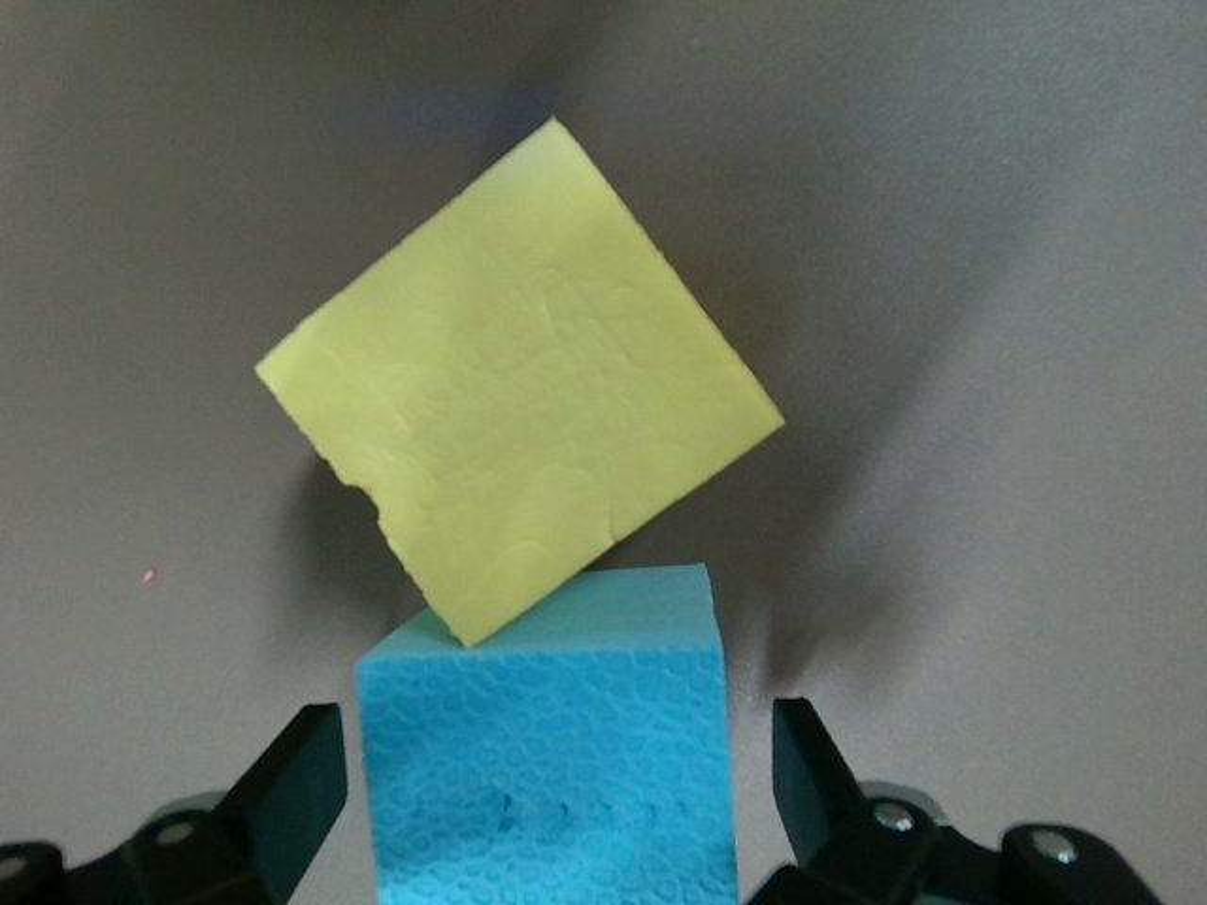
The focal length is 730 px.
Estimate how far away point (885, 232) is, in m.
0.162
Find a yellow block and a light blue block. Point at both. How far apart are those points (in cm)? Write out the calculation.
Yellow block: at (517, 381), depth ≈ 11.2 cm
Light blue block: at (547, 764), depth ≈ 11.4 cm
Gap in the image plane ≈ 6.0 cm
Depth gap = 11.4 − 11.2 = 0.2 cm
Straight-line distance = √(gap in the image plane² + depth gap²) = √(6.0² + 0.2²) = 6.0 cm
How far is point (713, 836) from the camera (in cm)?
11.2
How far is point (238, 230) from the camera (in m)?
0.175
